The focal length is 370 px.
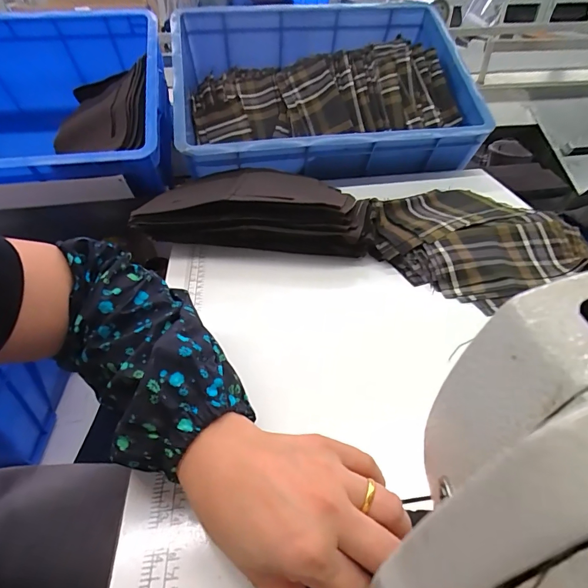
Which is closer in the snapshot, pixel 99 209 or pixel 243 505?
pixel 243 505

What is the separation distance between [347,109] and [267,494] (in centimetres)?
62.9

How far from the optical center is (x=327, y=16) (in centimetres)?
70.1

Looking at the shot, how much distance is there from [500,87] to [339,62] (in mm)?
653

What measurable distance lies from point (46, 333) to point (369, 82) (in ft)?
2.158

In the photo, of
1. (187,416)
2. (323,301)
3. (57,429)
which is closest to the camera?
(187,416)

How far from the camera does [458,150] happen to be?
2.162 feet

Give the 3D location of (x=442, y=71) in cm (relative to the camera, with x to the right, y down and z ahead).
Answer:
(29.0, -43.4, 72.6)

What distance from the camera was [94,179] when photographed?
54.3cm

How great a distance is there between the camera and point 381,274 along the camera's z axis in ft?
1.513

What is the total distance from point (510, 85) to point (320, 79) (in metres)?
0.699

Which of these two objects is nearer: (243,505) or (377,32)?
(243,505)

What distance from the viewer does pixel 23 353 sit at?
0.972ft

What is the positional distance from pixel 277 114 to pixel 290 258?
32.8 centimetres

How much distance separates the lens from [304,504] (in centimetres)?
20.0

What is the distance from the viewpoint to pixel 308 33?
753 mm

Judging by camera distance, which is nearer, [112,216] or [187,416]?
[187,416]

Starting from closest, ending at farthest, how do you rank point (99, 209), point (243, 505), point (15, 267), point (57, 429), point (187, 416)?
point (243, 505)
point (187, 416)
point (15, 267)
point (99, 209)
point (57, 429)

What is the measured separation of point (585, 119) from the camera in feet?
3.821

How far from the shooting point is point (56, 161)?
52.4cm

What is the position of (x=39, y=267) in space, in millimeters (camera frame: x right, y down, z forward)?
(-202, -21, 295)

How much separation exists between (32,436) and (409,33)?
3.485 ft

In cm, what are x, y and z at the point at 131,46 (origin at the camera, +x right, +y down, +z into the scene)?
(-28.7, -43.7, 65.8)
